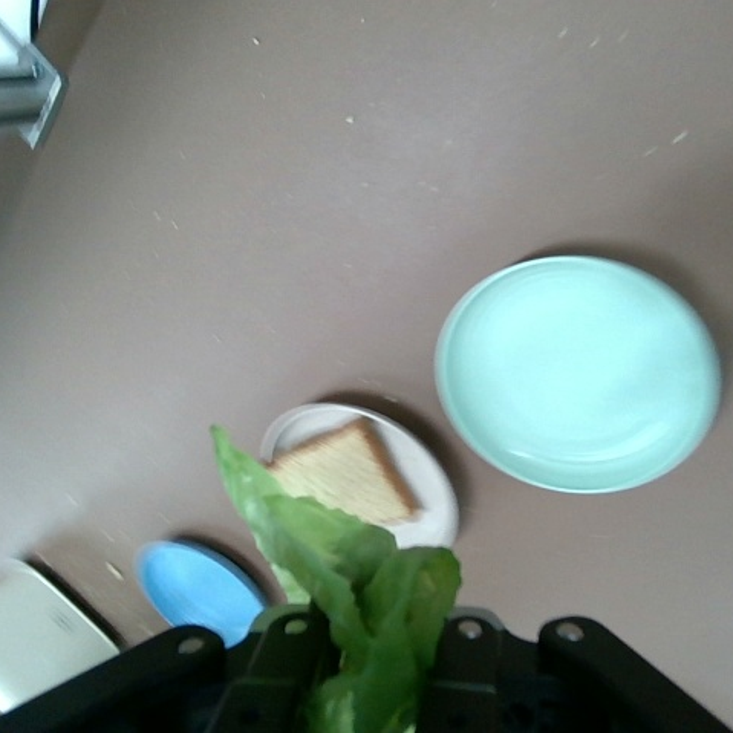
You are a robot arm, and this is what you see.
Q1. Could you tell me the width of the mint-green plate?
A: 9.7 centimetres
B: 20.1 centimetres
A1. B

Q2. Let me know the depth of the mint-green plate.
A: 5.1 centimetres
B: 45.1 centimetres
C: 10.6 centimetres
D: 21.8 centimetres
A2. B

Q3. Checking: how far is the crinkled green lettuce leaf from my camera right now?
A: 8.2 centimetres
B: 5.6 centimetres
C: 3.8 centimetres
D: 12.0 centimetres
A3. D

